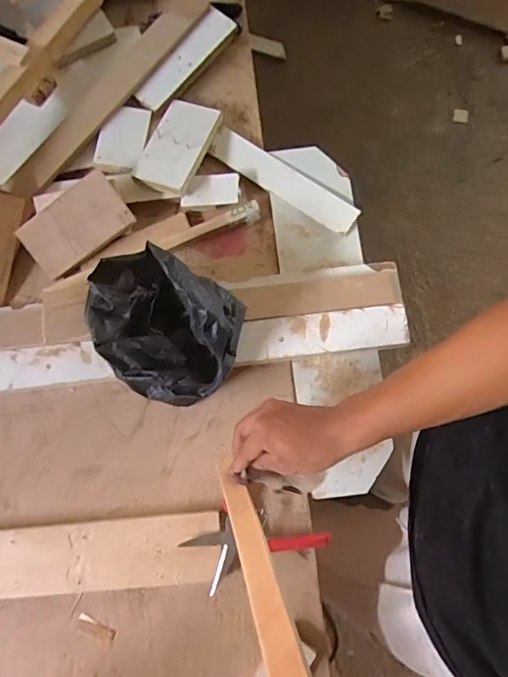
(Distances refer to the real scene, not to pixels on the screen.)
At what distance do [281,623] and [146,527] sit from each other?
0.945 feet

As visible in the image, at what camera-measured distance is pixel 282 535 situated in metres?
0.582

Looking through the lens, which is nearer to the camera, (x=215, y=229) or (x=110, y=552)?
(x=110, y=552)

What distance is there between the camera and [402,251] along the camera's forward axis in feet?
4.583

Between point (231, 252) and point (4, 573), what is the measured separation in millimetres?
506

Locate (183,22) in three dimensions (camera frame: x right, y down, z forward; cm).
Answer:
(-11.1, -49.4, 72.4)

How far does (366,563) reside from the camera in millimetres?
721

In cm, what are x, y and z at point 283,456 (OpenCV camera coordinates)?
(3.1, 12.3, 48.3)

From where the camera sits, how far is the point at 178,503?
23.20 inches

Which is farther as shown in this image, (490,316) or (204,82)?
(204,82)

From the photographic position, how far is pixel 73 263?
0.644 m

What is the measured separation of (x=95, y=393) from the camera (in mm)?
634

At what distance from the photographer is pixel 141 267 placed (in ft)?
1.903

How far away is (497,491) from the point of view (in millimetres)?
381

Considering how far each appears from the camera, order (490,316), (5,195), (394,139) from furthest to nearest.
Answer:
(394,139)
(5,195)
(490,316)

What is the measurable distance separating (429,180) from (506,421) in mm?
1228

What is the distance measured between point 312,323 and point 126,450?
11.75 inches

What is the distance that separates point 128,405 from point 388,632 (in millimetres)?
440

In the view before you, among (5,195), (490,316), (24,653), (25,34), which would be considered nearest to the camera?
(490,316)

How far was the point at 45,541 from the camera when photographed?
0.578 meters

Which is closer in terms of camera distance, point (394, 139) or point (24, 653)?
point (24, 653)

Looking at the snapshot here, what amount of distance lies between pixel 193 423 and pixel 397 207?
1.076m

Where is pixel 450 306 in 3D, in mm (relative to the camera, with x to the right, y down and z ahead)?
(593, -98, 1400)
